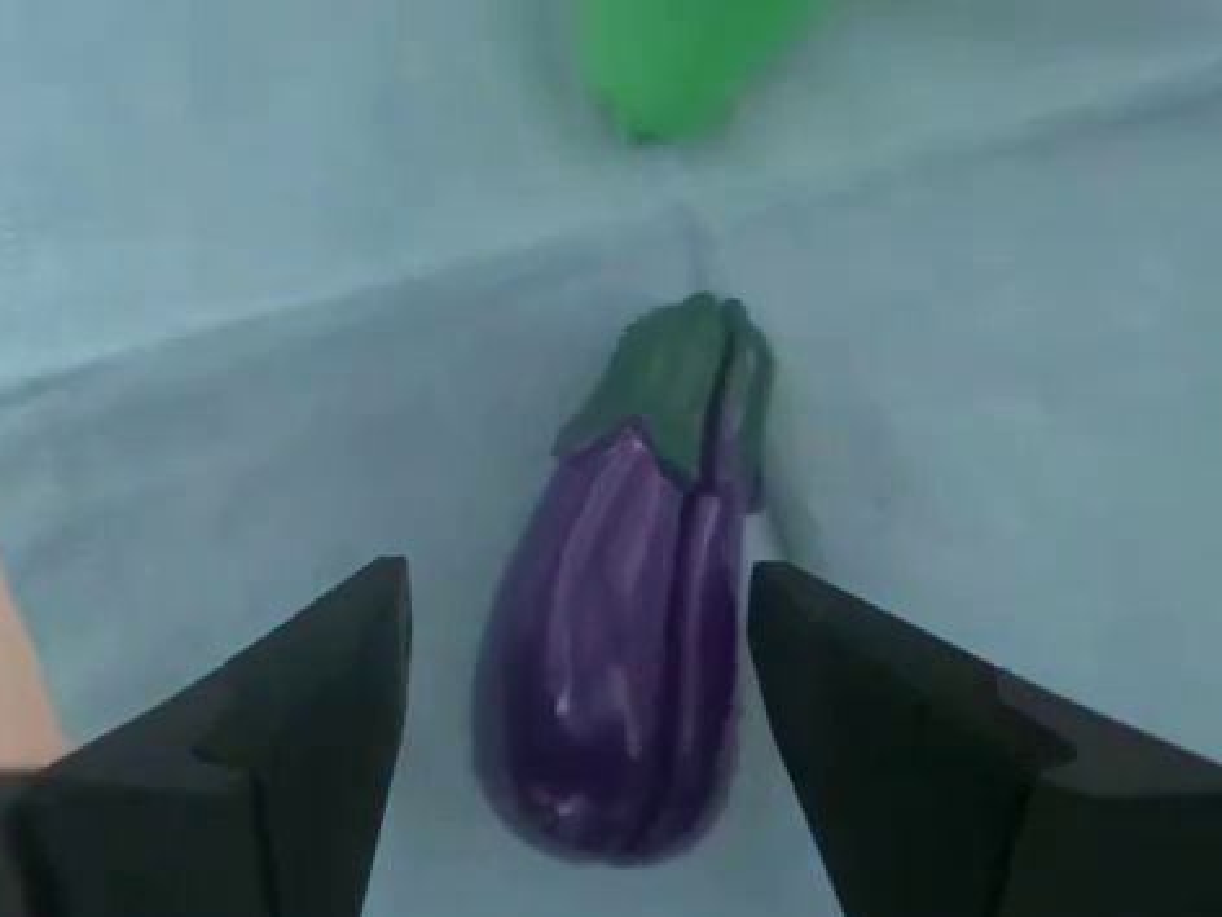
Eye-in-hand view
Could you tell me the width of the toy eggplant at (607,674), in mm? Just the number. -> 30
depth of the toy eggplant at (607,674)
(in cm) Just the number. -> 10.4
